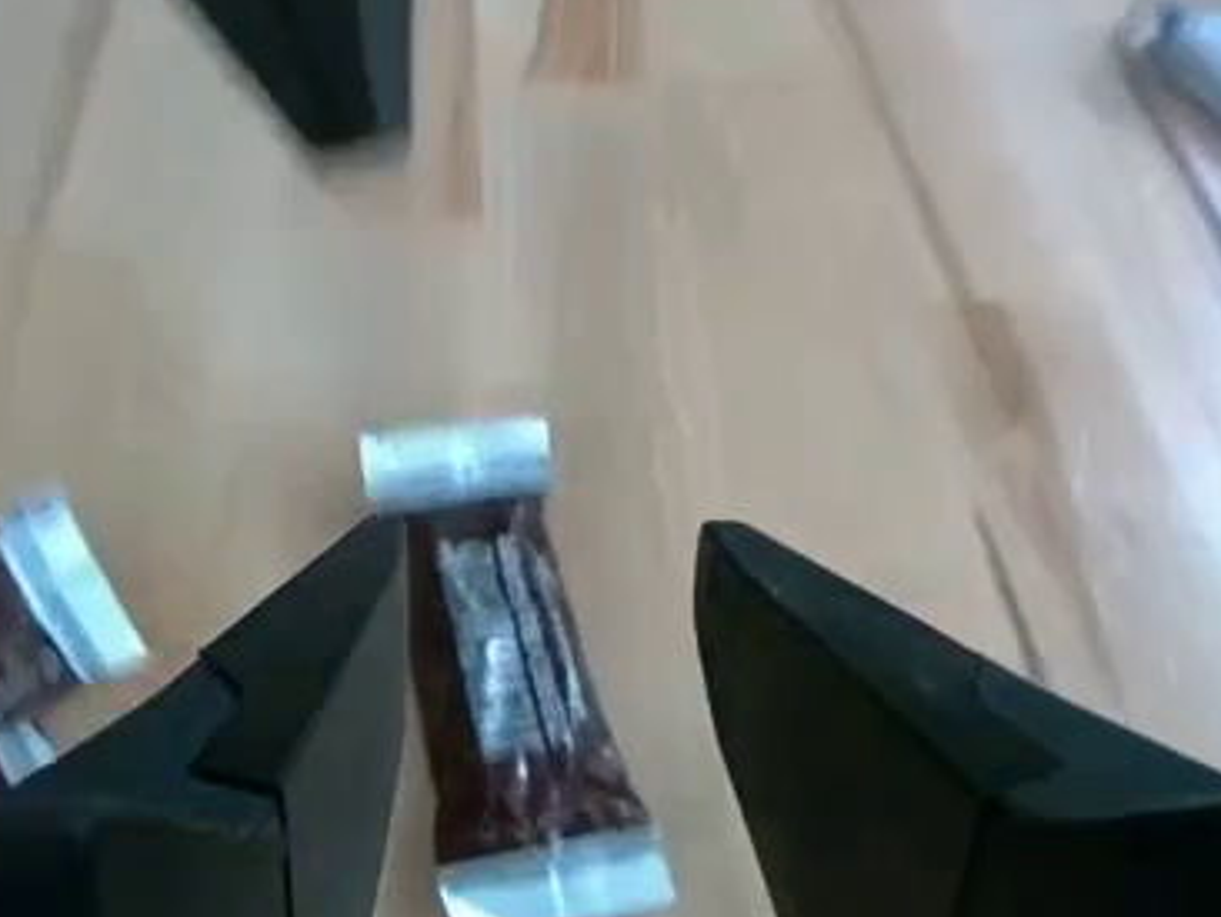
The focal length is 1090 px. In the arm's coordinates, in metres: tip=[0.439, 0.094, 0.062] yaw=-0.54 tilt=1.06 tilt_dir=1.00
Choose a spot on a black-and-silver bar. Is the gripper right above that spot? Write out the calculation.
Black-and-silver bar: pixel (502, 688)
Where the gripper would land: (533, 776)
Gap right in the image: about -0.004 m
Gap up in the image: about 0.011 m
Image right, in the arm's axes = (cos(yaw), sin(yaw)) = (cos(-0.54), sin(-0.54)) = (0.858, -0.514)
Image up, in the arm's axes = (-sin(yaw), cos(yaw)) = (0.514, 0.858)
Move = gap right * image right + gap up * image up = -0.004 * (0.858, -0.514) + 0.011 * (0.514, 0.858) = (0.002, 0.011) m
Target = tip + move = (0.439, 0.094) + (0.002, 0.011) = (0.441, 0.105) m
Distance to move = sqrt(0.002^2 + 0.011^2) = 0.011 m
Lined up (within 0.02 m)? 0.011 < 0.02, so yes
